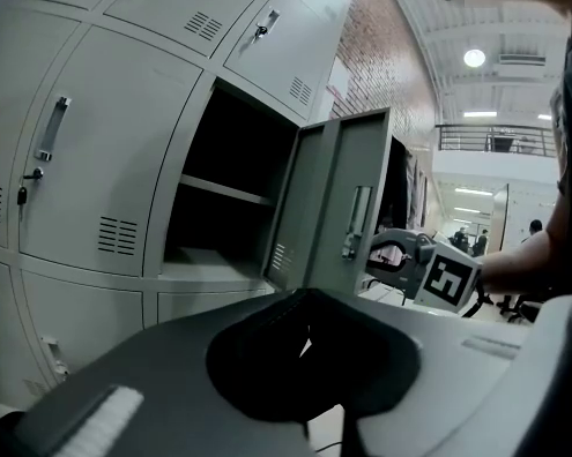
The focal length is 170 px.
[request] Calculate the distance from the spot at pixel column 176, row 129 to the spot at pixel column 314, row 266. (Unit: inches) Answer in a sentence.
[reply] The actual distance between the spot at pixel column 176, row 129 and the spot at pixel column 314, row 266 is close to 15.3 in.
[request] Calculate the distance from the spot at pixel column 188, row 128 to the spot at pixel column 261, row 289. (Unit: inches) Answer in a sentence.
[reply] The actual distance between the spot at pixel column 188, row 128 and the spot at pixel column 261, row 289 is close to 16.2 in.
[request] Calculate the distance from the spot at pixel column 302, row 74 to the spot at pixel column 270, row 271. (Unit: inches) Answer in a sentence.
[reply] The actual distance between the spot at pixel column 302, row 74 and the spot at pixel column 270, row 271 is close to 22.6 in.
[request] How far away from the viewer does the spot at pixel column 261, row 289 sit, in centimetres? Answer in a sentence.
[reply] The spot at pixel column 261, row 289 lies at roughly 47.0 cm from the camera.
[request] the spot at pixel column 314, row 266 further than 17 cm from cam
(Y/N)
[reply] Y
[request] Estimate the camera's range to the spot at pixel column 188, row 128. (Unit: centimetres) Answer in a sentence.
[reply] The distance between the lens and the spot at pixel column 188, row 128 is 28.9 cm.
